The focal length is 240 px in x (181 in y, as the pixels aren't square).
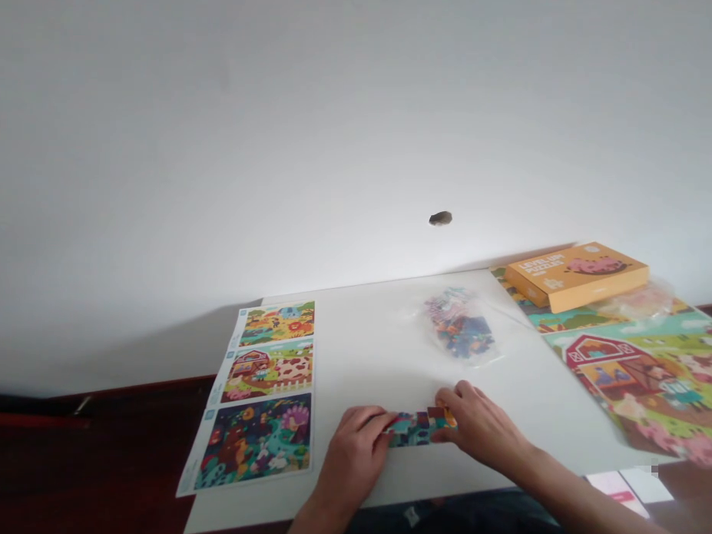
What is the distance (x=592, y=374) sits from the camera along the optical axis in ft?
1.118

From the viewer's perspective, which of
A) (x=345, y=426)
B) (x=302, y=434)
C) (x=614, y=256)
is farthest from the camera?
(x=614, y=256)

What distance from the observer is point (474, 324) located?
42.7cm

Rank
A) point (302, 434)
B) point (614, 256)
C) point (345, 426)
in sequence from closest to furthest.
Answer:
point (345, 426) → point (302, 434) → point (614, 256)

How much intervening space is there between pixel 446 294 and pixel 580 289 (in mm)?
245

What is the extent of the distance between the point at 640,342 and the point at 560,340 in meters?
0.130

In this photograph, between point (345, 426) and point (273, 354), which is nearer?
point (345, 426)

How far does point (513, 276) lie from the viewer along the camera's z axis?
0.483 m

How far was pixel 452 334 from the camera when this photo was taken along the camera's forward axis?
428mm

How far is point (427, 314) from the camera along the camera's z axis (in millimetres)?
460

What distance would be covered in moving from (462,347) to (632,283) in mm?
372

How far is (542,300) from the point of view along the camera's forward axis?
42.3cm

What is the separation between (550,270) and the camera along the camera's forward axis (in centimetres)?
44.4

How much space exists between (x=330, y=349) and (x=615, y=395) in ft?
1.515

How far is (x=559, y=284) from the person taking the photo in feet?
1.354

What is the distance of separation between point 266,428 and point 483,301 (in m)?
0.469

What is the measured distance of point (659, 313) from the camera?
1.168ft

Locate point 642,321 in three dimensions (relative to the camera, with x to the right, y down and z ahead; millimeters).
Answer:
(531, 135, 381)

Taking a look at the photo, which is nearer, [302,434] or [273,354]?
[302,434]

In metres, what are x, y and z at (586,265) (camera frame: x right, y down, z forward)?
(0.467, -0.004, 0.429)

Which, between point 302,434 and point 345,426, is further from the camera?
point 302,434

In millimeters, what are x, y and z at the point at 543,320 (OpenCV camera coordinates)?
(369, 139, 427)

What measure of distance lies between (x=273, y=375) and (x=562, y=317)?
1.857ft
